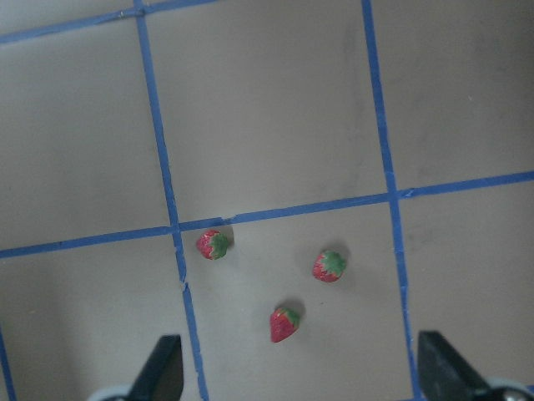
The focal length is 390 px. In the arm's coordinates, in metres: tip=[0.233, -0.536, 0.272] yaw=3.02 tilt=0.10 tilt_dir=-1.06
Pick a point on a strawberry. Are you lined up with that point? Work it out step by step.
Strawberry: at (329, 266)
Going straight down, the gripper lands at: (296, 247)
Error right in the image ≈ 0.034 m
Error up in the image ≈ -0.016 m
Image right, in the arm's axes = (cos(yaw), sin(yaw)) = (cos(3.02), sin(3.02)) = (-0.993, 0.121)
Image up, in the arm's axes = (-sin(yaw), cos(yaw)) = (-0.121, -0.993)
Move = error right * image right + error up * image up = 0.034 * (-0.993, 0.121) + (-0.016) * (-0.121, -0.993) = (-0.032, 0.020) m
Target = tip + move = (0.233, -0.536) + (-0.032, 0.020) = (0.201, -0.516) m
Length of the move = sqrt((-0.032)^2 + 0.020^2) = 0.038 m
Lined up (within 0.02 m)? 0.038 >= 0.02, so no
